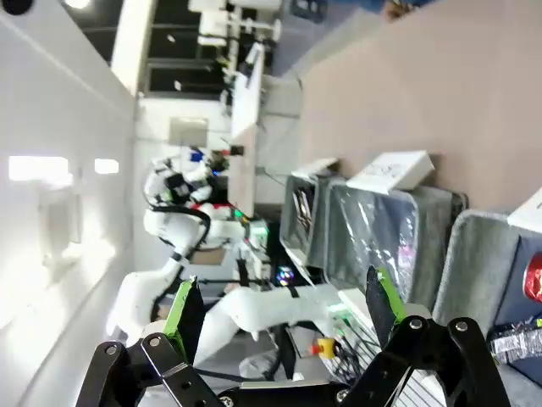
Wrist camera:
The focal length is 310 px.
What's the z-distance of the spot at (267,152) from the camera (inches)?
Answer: About 87.4 inches.
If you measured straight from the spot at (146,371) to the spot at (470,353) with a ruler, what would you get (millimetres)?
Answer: Close to 111 millimetres.
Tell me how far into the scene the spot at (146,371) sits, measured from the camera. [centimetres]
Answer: I'd say 9.3 centimetres.
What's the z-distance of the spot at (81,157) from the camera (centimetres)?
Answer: The spot at (81,157) sits about 292.5 centimetres away.
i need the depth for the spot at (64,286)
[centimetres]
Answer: The spot at (64,286) sits about 246.9 centimetres away.
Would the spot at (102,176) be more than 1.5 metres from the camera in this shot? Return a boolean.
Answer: true
